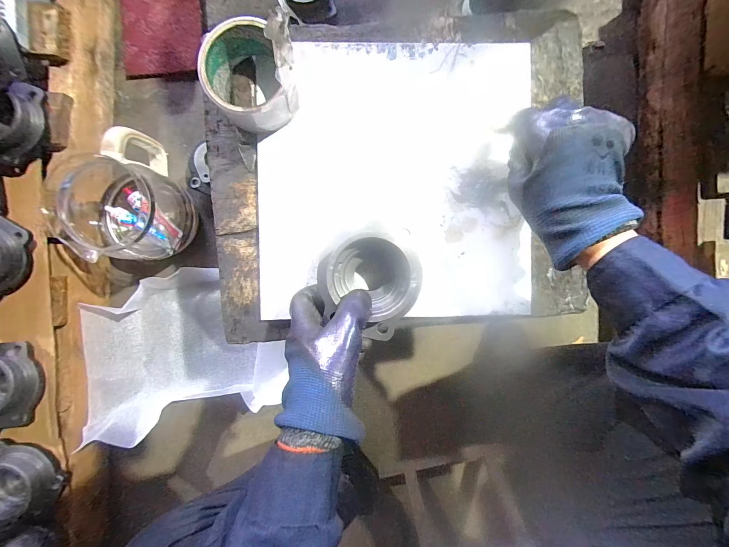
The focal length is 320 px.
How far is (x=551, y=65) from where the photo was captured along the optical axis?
358 millimetres

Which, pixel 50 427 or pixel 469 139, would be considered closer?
pixel 469 139

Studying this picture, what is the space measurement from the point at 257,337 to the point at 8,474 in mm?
485

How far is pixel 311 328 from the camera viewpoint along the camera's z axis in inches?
11.18

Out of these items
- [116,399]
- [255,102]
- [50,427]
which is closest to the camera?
[255,102]

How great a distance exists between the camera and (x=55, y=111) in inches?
18.55

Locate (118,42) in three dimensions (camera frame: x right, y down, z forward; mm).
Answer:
(-449, -422, 584)

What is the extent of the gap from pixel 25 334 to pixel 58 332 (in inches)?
1.43

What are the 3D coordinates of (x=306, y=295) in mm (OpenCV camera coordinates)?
(-56, 21, 310)

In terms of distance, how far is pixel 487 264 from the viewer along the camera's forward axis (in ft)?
1.175

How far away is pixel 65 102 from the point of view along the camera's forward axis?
18.92 inches

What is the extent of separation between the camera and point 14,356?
46.1cm

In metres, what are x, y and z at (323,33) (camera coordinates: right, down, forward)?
(-0.045, -0.264, 0.351)

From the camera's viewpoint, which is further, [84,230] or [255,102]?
[84,230]

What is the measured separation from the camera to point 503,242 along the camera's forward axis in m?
0.358

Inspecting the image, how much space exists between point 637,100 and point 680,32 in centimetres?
10.4

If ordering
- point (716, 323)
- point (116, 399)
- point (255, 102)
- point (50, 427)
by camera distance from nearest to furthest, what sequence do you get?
point (716, 323)
point (255, 102)
point (50, 427)
point (116, 399)

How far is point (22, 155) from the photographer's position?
0.460 metres

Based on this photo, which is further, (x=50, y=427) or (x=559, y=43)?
(x=50, y=427)

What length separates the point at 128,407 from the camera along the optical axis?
58.7cm

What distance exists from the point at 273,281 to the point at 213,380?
0.399 m

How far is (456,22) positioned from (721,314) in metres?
0.363
